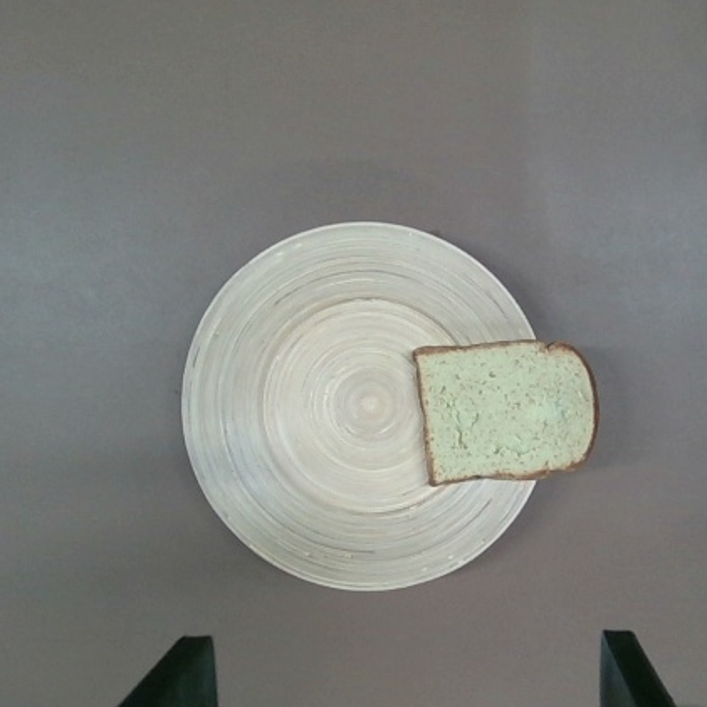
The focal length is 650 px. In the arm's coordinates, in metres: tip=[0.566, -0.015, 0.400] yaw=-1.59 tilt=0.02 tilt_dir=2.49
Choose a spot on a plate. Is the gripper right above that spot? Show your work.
Plate: pixel (299, 385)
Going straight down, the gripper lands at: (446, 427)
Gap right in the picture ≈ -0.126 m
Gap up in the picture ≈ 0.035 m
Picture right, in the arm's axes = (cos(yaw), sin(yaw)) = (cos(-1.59), sin(-1.59)) = (-0.019, -1.000)
Picture up, in the arm's axes = (-sin(yaw), cos(yaw)) = (1.000, -0.019)
Move = gap right × picture right + gap up × picture up = -0.126 × (-0.019, -1.000) + 0.035 × (1.000, -0.019) = (0.037, 0.125) m
Target = tip + move = (0.566, -0.015) + (0.037, 0.125) = (0.603, 0.110) m
Distance to move = √(0.037² + 0.125²) = 0.130 m
Lined up (within 0.02 m)? 0.130 ≥ 0.02, so no
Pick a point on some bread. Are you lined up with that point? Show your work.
Bread: pixel (511, 410)
Going straight down, the gripper lands at: (446, 427)
Gap right in the picture ≈ 0.052 m
Gap up in the picture ≈ 0.015 m
Picture right, in the arm's axes = (cos(yaw), sin(yaw)) = (cos(-1.59), sin(-1.59)) = (-0.019, -1.000)
Picture up, in the arm's axes = (-sin(yaw), cos(yaw)) = (1.000, -0.019)
Move = gap right × picture right + gap up × picture up = 0.052 × (-0.019, -1.000) + 0.015 × (1.000, -0.019) = (0.014, -0.052) m
Target = tip + move = (0.566, -0.015) + (0.014, -0.052) = (0.580, -0.067) m
Distance to move = √(0.014² + (-0.052)²) = 0.054 m
Lined up (within 0.02 m)? 0.054 ≥ 0.02, so no
